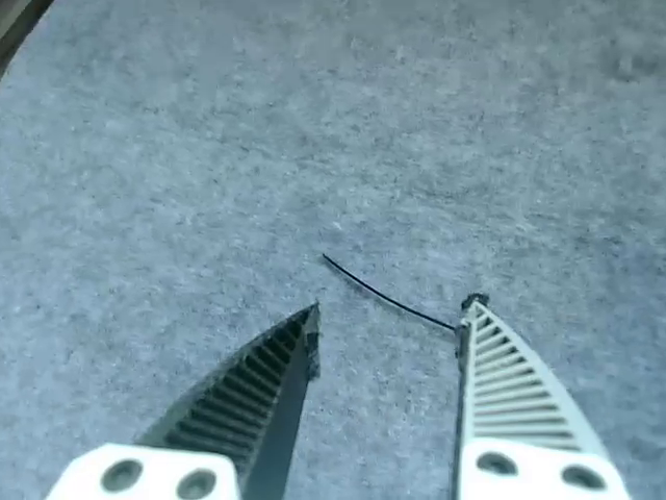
direct distance point <420, 84>–point <33, 326> (cm): 26.0
farther from camera (point <420, 84> vs point <207, 104>): point <207, 104>
point <87, 70> distance from point <577, 15> (cm): 31.8
larger camera distance point <577, 15> or point <87, 70>: point <87, 70>
point <180, 77> distance to camera (cm): 31.0
distance point <180, 77> to point <222, 141> (cm): 6.5
